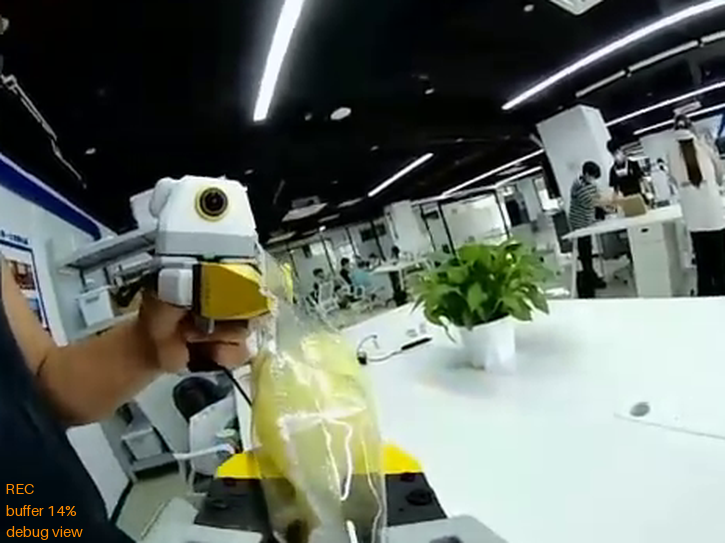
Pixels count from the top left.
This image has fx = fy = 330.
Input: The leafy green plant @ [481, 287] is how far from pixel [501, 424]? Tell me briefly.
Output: Approximately 12.6 inches.
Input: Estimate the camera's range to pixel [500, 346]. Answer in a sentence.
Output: That's 30.2 inches.
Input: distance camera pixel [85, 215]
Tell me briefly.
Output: Estimated at 97.2 inches.
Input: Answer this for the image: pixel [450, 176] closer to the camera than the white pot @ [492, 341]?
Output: no
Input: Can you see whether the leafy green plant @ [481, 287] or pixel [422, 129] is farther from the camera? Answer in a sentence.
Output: Pixel [422, 129] lies farther out.
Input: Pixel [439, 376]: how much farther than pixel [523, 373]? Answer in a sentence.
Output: My estimate is 6.3 inches.
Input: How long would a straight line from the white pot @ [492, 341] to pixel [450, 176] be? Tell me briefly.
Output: Best guess: 211.9 inches.
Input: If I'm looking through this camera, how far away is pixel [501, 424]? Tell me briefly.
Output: Close to 21.0 inches.
